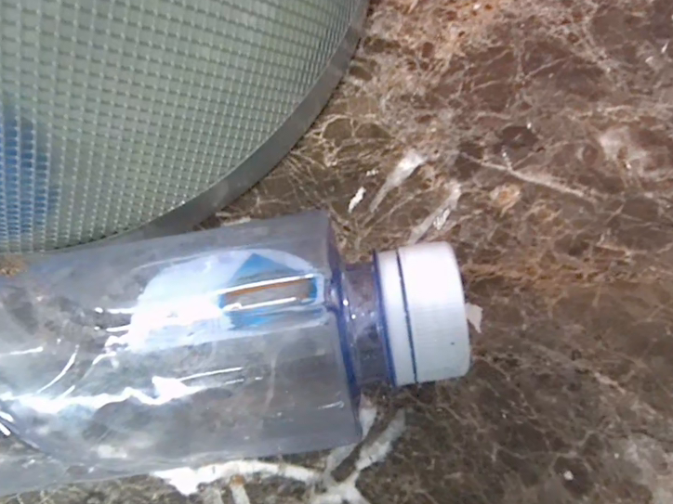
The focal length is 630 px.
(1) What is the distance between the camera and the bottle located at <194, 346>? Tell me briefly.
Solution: About 5 inches.
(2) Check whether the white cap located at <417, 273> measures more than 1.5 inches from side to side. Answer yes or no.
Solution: No.
